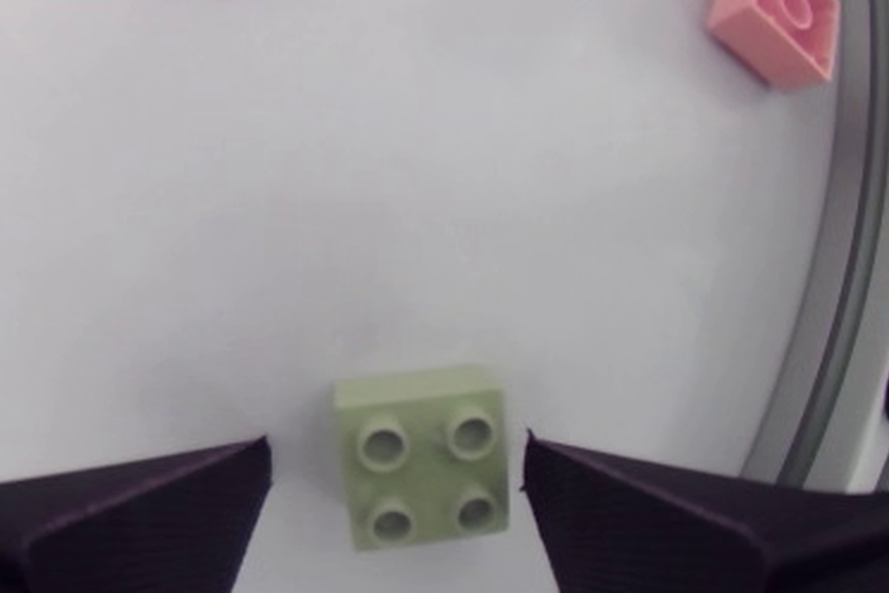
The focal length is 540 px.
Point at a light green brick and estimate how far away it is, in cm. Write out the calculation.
Position in the image: (423, 460)
Edge pixels: (341, 466), (506, 448)
Apparent size = √((506 - 341)² + (466 - 448)²) = 166 px
Physical size ≈ 3.0 cm
Distance = focal length × physical size / apparent size = 540 × 3.0 / 166 = 9.8 cm
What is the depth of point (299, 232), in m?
0.109
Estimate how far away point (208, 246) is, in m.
0.108
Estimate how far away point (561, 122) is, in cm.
11.3
